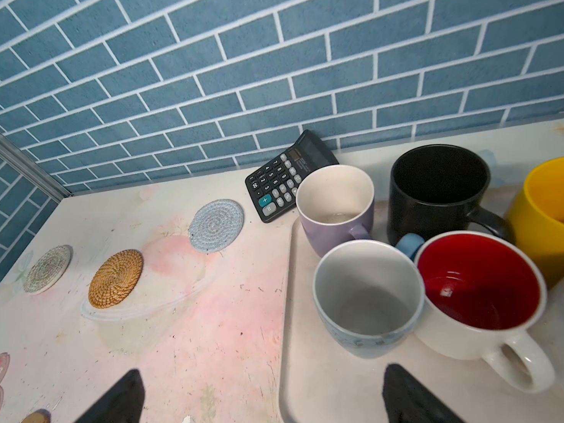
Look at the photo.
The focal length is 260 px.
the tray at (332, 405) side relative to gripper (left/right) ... right
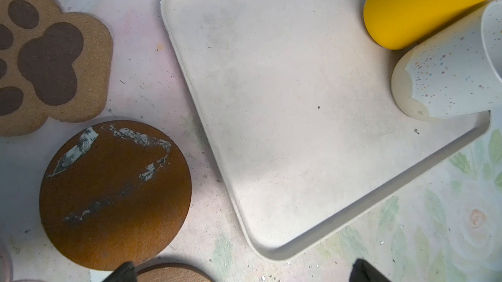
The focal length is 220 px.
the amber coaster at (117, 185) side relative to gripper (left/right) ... left
